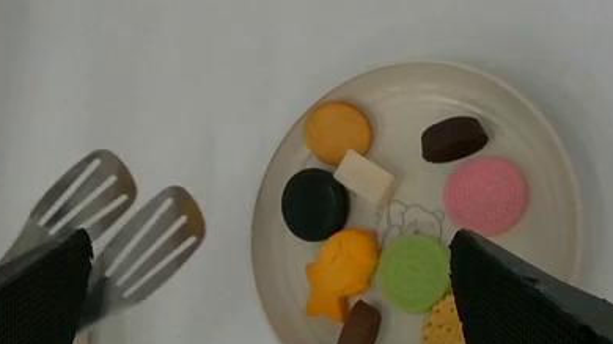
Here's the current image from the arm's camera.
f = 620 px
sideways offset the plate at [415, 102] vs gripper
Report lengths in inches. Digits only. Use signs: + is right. 3.4
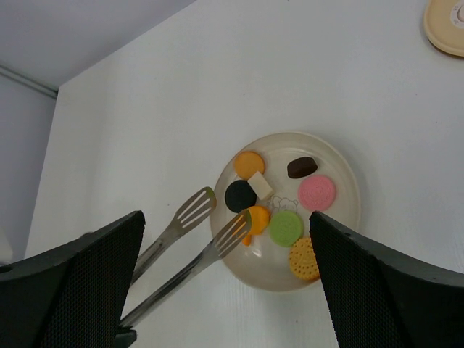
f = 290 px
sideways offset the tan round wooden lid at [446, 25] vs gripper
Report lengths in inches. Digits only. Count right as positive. 9.4
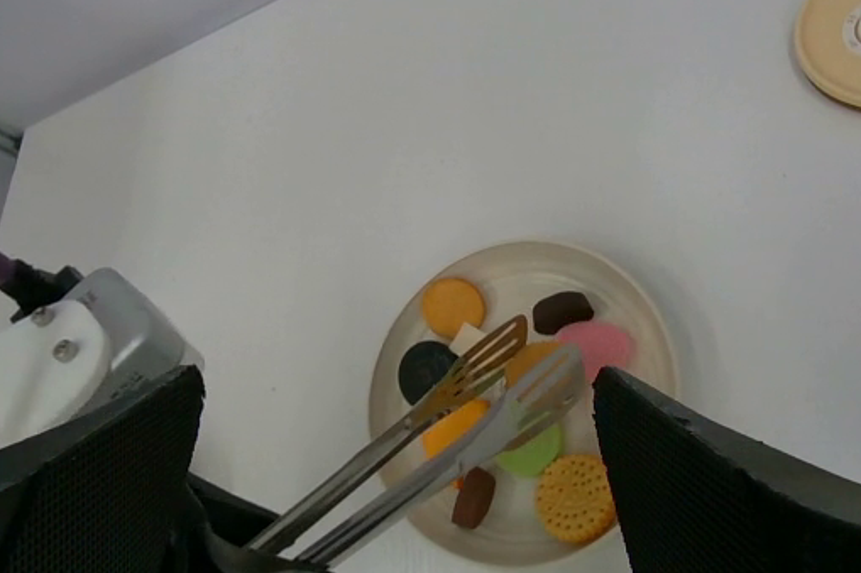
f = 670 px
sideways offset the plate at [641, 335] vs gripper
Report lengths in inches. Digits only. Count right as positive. 5.4
